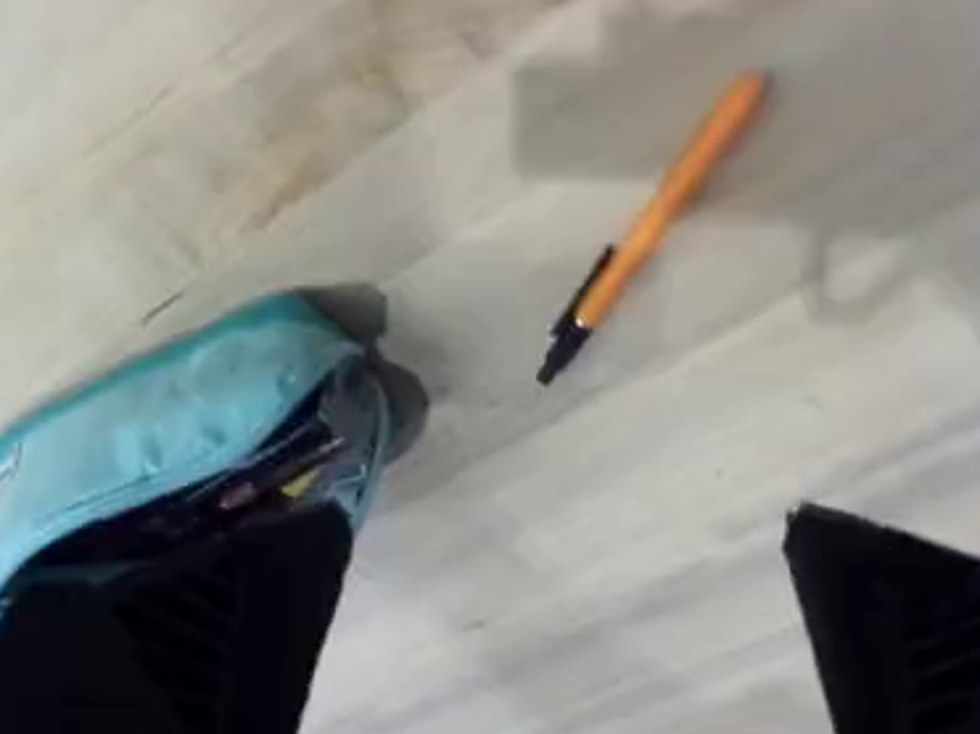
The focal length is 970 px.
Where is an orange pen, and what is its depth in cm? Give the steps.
Position in the image: (619, 262)
Endpoints: (539, 375), (759, 71)
Size in pixels = sqrt((759 - 539)^2 + (375 - 71)^2) = 375 px
True size: about 14.4 cm
Distance = focal length * true size / size in pixels = 970 * 14.4 / 375 = 37.2 cm
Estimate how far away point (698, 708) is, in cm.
49.3
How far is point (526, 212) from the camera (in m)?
0.38
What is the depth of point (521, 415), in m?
0.42
